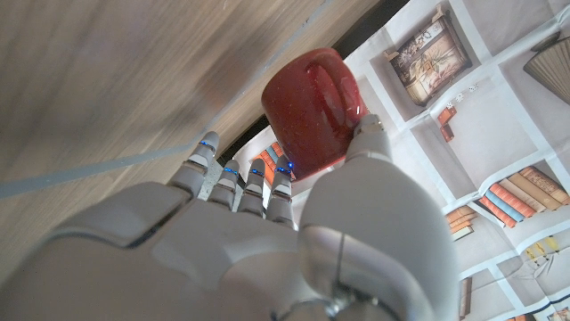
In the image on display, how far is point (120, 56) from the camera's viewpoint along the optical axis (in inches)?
4.26

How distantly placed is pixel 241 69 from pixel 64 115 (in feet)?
0.506

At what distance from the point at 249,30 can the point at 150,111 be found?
10.7 centimetres

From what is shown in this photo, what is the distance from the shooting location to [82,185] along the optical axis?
187 mm

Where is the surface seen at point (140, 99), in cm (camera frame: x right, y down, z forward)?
(-10.5, -4.5, 14.7)

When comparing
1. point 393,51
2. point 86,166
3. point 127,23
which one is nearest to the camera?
point 127,23

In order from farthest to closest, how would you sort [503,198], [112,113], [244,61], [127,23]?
1. [503,198]
2. [244,61]
3. [112,113]
4. [127,23]

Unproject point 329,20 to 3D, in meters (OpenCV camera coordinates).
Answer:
(0.072, -0.197, 0.290)

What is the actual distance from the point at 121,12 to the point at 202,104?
0.445 feet

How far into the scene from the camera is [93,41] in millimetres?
92

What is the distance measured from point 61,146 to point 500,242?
2.391 feet

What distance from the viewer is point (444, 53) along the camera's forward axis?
0.394m

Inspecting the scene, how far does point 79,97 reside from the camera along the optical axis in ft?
0.366

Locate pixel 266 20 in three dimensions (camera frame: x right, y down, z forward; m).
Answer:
(-0.013, -0.120, 0.177)

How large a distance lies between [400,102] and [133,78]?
0.453 m

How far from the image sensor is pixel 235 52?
0.603 ft

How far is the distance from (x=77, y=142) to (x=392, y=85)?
478 mm

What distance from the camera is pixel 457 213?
44.3cm

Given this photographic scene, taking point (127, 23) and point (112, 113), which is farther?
point (112, 113)

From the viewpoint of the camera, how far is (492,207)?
431 mm

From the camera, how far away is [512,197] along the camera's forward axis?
0.428 meters

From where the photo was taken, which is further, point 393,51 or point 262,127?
point 262,127
